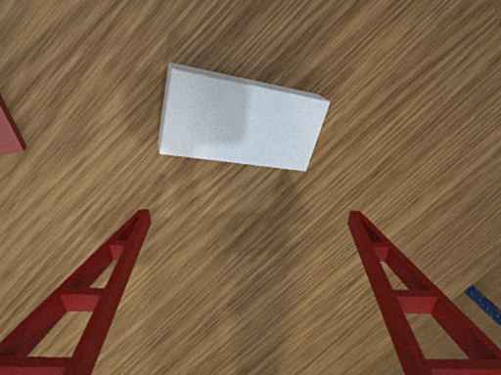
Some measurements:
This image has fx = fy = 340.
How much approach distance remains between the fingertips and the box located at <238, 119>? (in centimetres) about 11.4 cm
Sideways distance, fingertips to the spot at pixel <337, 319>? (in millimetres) 114 mm right
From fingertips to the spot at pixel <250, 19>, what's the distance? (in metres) about 0.159 m
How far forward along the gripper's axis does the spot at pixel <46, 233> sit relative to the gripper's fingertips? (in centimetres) about 9.1 cm
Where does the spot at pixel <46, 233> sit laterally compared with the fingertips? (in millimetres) 165 mm left
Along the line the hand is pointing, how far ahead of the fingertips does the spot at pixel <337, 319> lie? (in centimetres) about 16.5 cm
